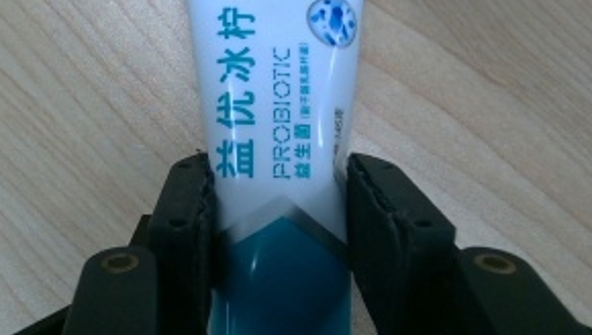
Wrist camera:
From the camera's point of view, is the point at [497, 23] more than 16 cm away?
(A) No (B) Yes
A
